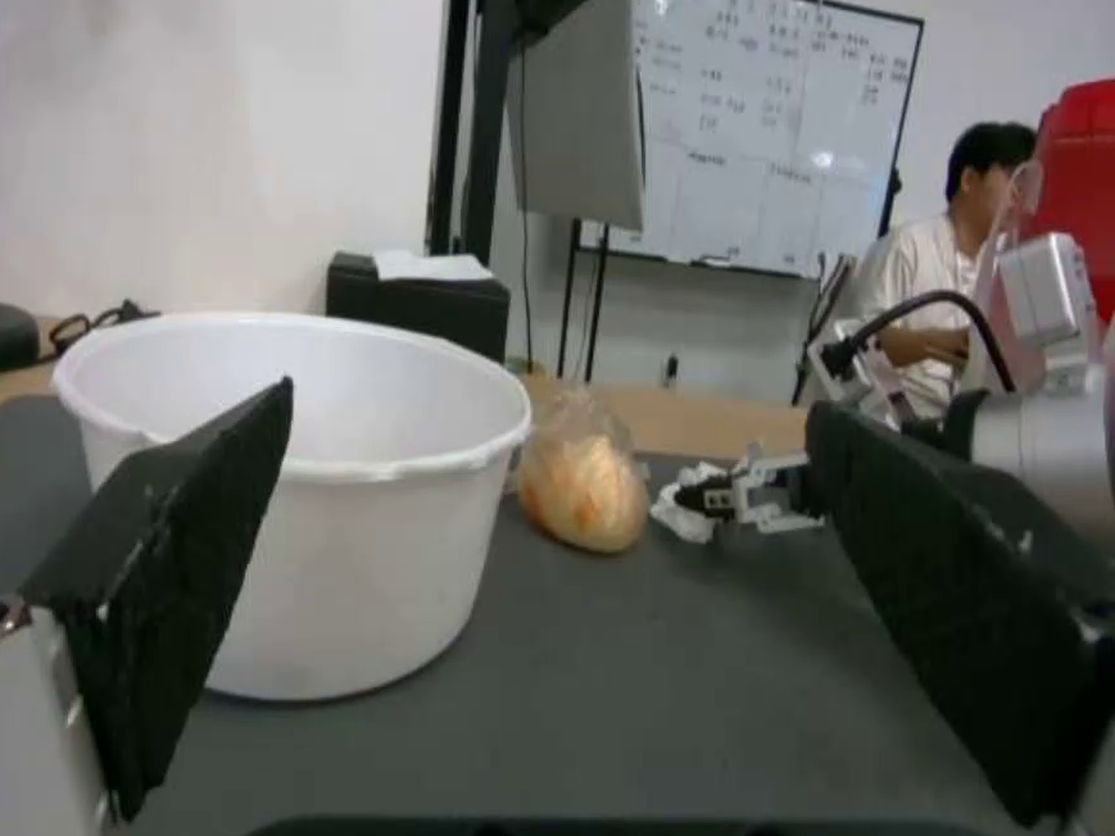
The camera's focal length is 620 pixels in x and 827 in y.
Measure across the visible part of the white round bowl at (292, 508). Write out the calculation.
Real size ≈ 21.9 cm
Edge pixels: (292, 314), (292, 702)
Size in the image = 702 - 314 = 388 px
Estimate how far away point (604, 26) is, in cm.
165.8
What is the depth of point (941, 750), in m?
0.308
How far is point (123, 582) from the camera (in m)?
0.074
